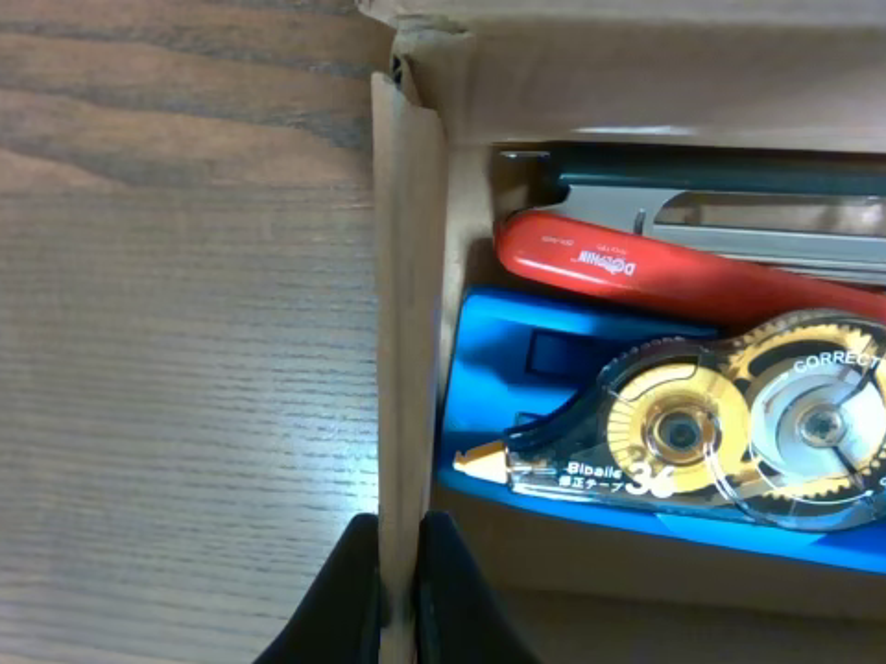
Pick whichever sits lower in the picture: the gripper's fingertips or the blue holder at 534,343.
The gripper's fingertips.
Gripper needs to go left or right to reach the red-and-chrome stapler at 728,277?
Right.
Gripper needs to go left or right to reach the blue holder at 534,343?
Right.
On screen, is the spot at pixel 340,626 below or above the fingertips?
Below.
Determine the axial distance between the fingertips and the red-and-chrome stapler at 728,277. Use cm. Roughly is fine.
5 cm.
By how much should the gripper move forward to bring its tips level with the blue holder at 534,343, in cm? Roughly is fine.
6 cm.
